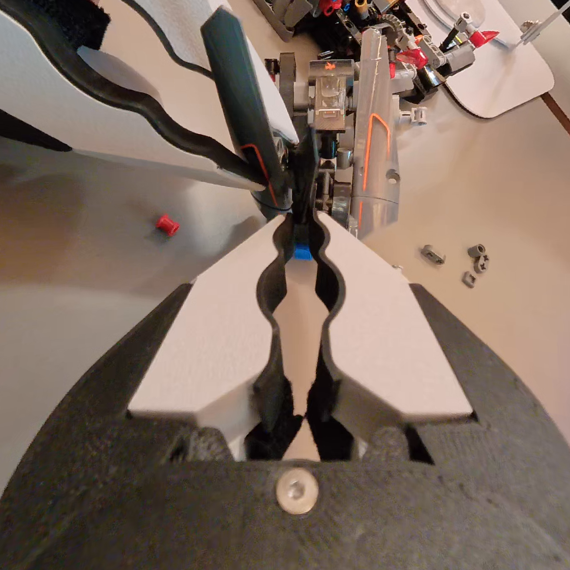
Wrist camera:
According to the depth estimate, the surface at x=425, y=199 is 0.23 meters from the camera.
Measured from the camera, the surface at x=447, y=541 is 0.05 meters away.
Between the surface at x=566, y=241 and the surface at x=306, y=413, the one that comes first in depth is the surface at x=306, y=413.
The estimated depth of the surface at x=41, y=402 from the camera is 0.14 meters.
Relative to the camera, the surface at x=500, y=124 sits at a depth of 0.28 meters.
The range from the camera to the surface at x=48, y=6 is 0.10 meters.
